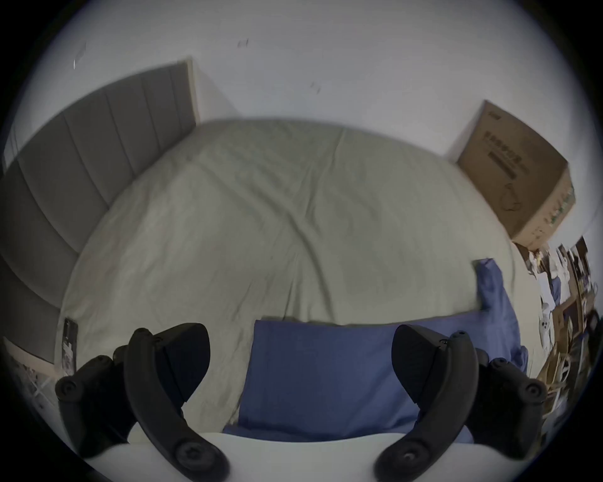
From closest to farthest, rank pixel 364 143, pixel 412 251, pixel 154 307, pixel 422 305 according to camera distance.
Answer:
pixel 154 307, pixel 422 305, pixel 412 251, pixel 364 143

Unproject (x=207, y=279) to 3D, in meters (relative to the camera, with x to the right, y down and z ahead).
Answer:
(-0.136, 0.054, 0.231)

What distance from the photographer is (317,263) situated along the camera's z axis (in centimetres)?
26.4

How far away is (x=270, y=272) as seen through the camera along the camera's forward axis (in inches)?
9.80

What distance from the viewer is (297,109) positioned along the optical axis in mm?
684

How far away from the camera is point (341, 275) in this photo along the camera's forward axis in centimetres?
25.6

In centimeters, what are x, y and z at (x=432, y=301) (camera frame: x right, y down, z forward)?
(22.0, 10.1, 23.8)

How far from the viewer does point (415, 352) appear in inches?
2.42

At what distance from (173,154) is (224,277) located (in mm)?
518

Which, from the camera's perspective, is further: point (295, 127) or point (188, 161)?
point (295, 127)

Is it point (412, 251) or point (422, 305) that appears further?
point (412, 251)

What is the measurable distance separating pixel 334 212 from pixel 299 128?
471 millimetres

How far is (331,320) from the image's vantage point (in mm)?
215

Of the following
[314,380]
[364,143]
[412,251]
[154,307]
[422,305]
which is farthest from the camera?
[364,143]

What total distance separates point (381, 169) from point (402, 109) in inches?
20.29

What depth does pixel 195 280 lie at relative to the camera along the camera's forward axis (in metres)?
0.23

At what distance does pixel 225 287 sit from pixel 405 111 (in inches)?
39.56

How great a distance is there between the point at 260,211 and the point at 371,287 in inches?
8.98

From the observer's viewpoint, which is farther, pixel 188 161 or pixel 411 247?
pixel 188 161

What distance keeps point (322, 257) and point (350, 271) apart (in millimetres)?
48

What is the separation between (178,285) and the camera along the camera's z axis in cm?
21.8

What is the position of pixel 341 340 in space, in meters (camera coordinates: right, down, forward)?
(0.050, 0.124, 0.200)

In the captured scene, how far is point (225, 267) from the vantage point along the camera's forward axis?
0.806 ft
